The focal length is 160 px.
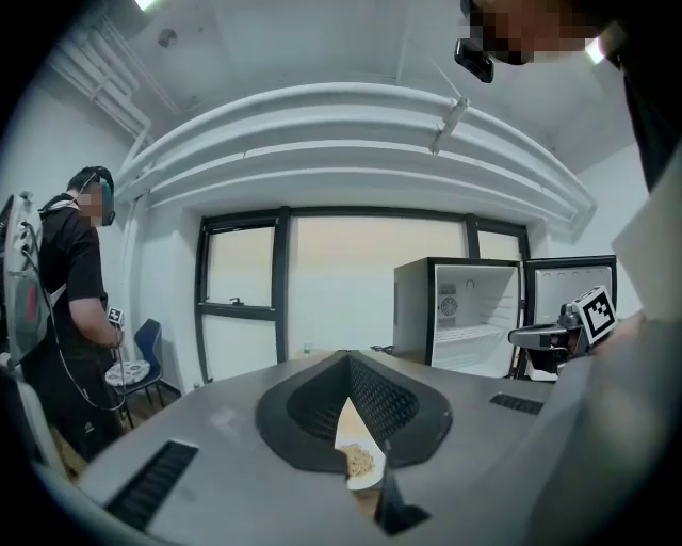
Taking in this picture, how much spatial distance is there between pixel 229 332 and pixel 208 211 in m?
1.120

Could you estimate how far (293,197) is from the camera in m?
1.127

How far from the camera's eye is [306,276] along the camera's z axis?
4.167 feet

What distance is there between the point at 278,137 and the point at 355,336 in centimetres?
145.3

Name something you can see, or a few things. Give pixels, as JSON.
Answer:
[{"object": "grainy plate", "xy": [361, 462]}]

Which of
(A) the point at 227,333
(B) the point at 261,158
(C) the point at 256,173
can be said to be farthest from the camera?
(A) the point at 227,333

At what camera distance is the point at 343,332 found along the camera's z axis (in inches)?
47.95

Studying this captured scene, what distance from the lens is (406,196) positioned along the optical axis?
1.081m

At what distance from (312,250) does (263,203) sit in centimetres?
55.9

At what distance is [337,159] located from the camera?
969 mm

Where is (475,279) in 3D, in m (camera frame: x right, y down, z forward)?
(0.608, 0.035, 0.623)

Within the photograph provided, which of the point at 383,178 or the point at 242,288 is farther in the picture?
the point at 242,288

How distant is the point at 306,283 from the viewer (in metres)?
1.266

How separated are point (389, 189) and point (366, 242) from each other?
44.4 cm

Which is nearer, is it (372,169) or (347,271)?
(372,169)

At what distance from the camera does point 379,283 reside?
48.85 inches

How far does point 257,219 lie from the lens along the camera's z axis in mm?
1250

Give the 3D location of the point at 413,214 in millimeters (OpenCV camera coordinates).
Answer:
(590, -486, 1255)
